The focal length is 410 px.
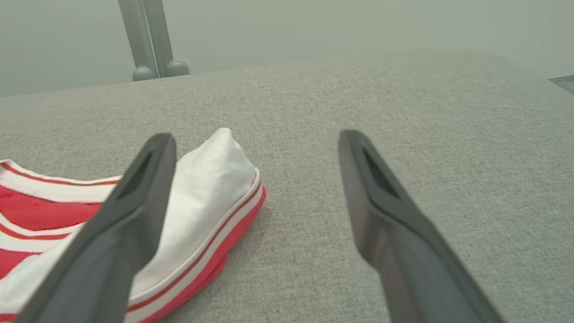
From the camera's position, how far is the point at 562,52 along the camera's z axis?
1017mm

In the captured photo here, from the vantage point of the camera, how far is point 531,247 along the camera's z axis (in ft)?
0.829

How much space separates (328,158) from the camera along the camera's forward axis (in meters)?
0.308

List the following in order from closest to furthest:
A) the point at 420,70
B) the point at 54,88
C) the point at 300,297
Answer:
the point at 300,297
the point at 420,70
the point at 54,88

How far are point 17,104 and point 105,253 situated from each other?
0.402 m

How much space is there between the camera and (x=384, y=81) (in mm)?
409

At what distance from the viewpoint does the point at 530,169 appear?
304 mm

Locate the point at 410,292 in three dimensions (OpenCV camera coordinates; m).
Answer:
(0.020, 0.022, 0.074)

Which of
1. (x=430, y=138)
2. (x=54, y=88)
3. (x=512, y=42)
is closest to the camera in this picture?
(x=430, y=138)

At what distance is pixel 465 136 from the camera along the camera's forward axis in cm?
33.5

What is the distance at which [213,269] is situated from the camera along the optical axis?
0.226 metres

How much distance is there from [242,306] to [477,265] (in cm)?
12.7

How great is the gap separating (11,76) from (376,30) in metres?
0.702

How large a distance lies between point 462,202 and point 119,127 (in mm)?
268

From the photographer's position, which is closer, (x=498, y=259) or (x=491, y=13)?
(x=498, y=259)

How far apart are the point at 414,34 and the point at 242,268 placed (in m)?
0.761

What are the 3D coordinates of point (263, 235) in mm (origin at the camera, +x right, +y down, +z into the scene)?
(-15, 43, 253)

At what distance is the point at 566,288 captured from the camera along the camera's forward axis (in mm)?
233

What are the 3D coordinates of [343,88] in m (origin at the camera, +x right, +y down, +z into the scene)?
(0.054, -0.070, 0.398)

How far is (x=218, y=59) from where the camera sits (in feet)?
2.562

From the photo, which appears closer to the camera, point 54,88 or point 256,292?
point 256,292

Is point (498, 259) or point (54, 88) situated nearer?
point (498, 259)

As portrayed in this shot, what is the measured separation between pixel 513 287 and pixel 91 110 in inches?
13.75
